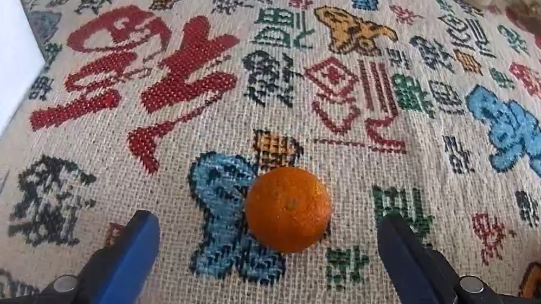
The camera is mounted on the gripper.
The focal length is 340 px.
Prompt: Can you estimate how wide the small round orange tangerine @ (288, 207) actually is? Use a full sentence.
Response: Edge to edge, the small round orange tangerine @ (288, 207) spans 3.1 centimetres.

